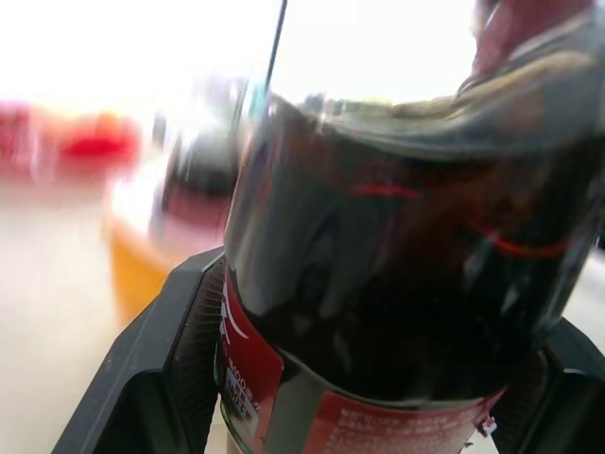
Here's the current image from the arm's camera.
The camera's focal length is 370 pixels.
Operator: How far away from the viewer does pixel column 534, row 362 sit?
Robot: 0.063m
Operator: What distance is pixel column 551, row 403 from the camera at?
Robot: 0.061m
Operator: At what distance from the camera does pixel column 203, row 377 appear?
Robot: 0.066m
